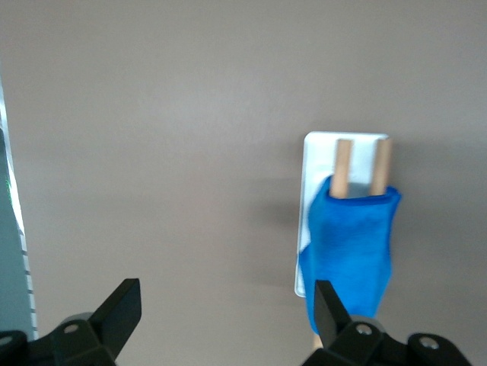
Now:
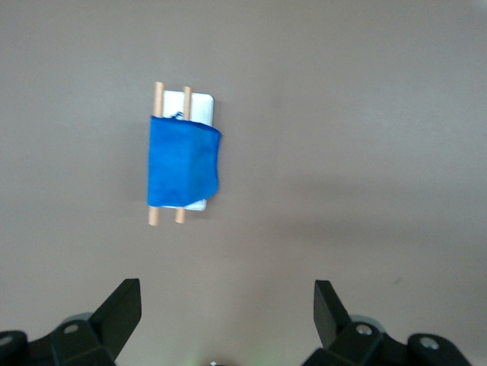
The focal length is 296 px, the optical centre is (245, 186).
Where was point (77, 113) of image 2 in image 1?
[185, 170]
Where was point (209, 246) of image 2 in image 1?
hidden
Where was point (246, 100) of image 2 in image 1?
[441, 139]
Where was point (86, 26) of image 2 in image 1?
[195, 48]
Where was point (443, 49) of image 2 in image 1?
out of view
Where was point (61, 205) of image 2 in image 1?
[167, 287]
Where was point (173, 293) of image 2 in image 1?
out of view
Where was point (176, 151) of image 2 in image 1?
[365, 247]
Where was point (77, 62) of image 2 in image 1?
[183, 100]
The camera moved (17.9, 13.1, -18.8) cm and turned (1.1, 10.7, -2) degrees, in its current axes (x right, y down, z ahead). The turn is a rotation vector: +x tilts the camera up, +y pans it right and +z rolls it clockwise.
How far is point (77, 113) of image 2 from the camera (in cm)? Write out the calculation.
Same point in image 1: (185, 170)
Lens distortion: small
With the camera's turn undone = (185, 170) rotated by (-1.1, -10.7, 2) degrees = (125, 172)
Parallax in y = 172 - 113 = 59 px
Pixels from centre = 172 - 186 = -14 px
Depth = (focal length × move down - pixels from centre × move ahead) / parallax = (296 × 13.1 - (-14) × (-18.8)) / 59 = (3877.6 - 263.2) / 59 = 3614.4 / 59 = 61.3 cm
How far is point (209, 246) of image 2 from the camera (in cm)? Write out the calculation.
Same point in image 1: hidden, so can't triangulate
Estimated depth ≈ 65.5 cm
